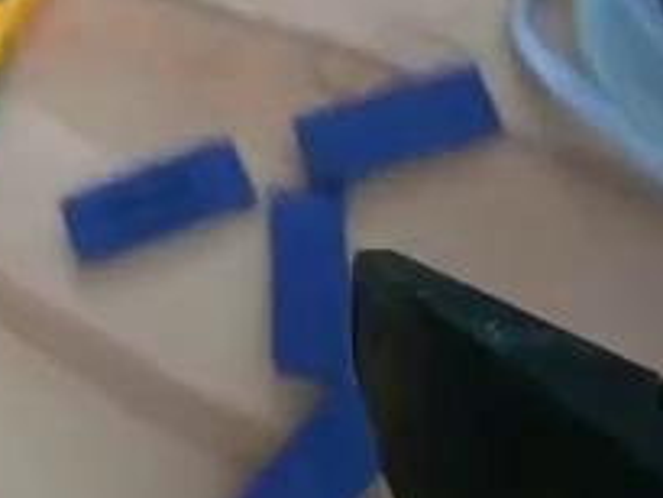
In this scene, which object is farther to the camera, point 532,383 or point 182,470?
point 182,470

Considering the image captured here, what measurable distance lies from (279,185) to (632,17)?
0.09 meters

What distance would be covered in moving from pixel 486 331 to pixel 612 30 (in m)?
0.20

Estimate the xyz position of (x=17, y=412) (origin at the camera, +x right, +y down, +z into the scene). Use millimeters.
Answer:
(-82, 44, 274)

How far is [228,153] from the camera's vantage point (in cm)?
28.7

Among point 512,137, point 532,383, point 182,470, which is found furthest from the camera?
point 512,137

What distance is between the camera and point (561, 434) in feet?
0.27

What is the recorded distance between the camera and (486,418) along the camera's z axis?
3.57 inches

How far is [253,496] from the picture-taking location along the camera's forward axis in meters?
0.26

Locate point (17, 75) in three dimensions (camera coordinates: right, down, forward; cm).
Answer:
(-9.1, -5.0, 29.8)

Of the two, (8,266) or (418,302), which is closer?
(418,302)

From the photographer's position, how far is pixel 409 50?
0.30 metres

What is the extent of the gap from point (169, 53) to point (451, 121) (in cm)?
7.9

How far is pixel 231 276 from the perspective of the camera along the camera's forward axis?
283 mm

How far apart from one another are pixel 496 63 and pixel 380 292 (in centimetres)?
19.9

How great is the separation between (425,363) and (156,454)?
0.605 feet

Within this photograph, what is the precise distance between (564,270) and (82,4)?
150 millimetres

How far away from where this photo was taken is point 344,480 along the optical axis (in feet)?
0.87

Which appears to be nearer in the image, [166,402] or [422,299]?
[422,299]

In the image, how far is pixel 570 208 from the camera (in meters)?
0.29

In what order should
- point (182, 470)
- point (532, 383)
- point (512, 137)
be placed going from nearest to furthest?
1. point (532, 383)
2. point (182, 470)
3. point (512, 137)

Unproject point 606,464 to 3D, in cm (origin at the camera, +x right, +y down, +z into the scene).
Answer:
(1.7, 1.4, 7.8)

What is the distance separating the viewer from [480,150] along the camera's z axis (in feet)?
0.96
